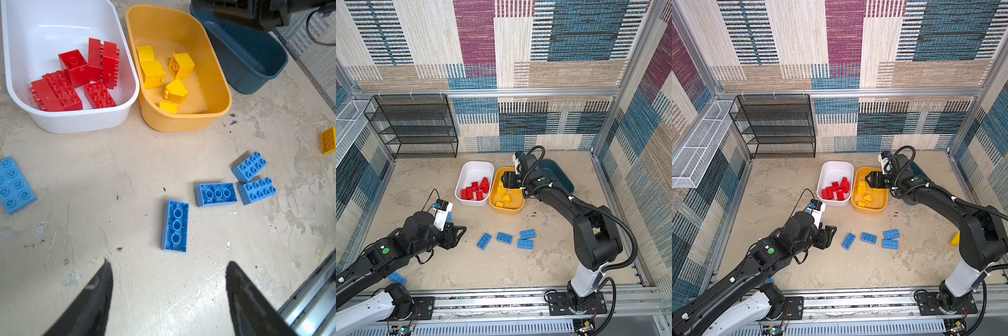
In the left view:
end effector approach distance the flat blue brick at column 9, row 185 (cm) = 13.9
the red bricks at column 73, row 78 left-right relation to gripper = left
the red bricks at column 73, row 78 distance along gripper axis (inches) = 10.3
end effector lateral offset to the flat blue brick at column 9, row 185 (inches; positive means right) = -7.7
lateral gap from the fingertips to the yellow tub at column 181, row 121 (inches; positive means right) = 0.9
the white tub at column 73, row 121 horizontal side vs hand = left
